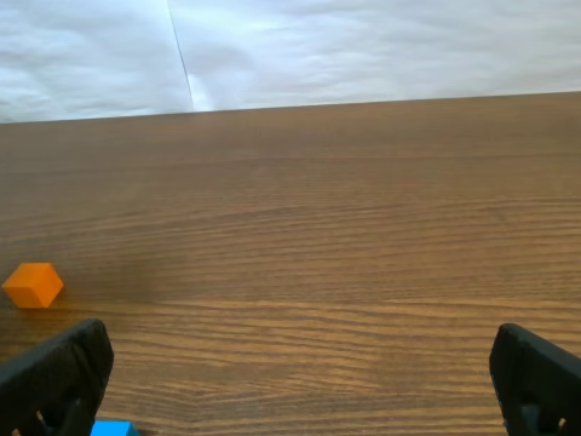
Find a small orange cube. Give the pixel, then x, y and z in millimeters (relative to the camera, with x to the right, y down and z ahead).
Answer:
(32, 285), at (-202, 53, 312)

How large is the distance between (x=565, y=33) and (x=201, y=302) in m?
0.572

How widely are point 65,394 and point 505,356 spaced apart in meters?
0.098

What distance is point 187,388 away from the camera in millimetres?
253

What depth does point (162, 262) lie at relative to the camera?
354 millimetres

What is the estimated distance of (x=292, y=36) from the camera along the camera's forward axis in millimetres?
552

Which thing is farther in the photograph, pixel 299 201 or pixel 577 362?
pixel 299 201

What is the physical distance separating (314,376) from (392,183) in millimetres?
233

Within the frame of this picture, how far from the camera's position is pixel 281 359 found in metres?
0.264

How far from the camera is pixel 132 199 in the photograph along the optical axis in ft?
1.450

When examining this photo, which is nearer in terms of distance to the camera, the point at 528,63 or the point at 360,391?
the point at 360,391

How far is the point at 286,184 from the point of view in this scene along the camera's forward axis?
0.434m

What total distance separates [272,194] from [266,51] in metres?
0.259

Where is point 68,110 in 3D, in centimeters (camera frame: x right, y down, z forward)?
(-36.2, -17.5, 65.2)

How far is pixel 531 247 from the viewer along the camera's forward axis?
32.1cm

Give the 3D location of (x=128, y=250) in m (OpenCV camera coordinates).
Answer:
(-0.151, 0.030, 0.373)

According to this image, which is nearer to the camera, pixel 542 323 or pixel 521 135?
pixel 542 323

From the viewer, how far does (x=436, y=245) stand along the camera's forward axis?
33.6 centimetres
